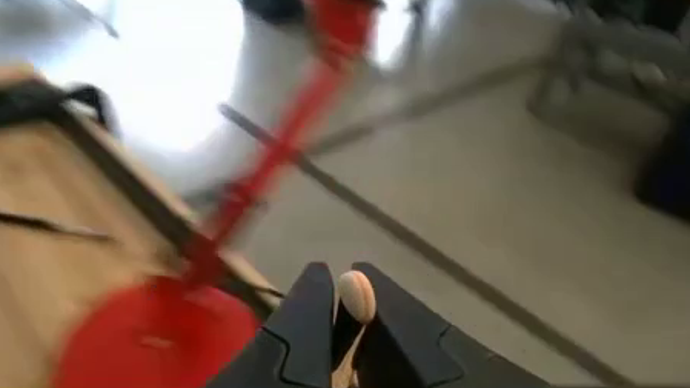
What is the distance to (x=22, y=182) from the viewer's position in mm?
485

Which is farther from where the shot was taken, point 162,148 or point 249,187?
point 162,148

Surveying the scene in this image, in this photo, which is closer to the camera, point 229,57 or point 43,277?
point 43,277

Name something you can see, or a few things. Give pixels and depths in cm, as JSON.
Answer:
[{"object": "brush", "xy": [352, 314], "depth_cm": 9.4}]

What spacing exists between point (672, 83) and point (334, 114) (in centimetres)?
164.7

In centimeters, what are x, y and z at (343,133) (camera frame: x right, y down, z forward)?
(-1.2, -28.7, 238.6)

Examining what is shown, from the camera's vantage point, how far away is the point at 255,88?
2.594 metres

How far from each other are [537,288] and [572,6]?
159.5cm

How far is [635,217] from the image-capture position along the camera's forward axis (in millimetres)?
2123

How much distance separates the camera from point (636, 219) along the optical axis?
6.936 ft

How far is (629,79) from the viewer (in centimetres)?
268.6

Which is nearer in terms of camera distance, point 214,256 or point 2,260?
point 214,256

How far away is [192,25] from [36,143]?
2.915m

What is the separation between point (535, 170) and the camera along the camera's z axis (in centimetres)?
232.6

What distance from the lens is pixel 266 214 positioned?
1.828 m

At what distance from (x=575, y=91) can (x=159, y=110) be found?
7.807 feet

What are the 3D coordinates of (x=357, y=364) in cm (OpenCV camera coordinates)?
(0.2, 3.2, 9.4)

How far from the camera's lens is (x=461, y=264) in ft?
5.771
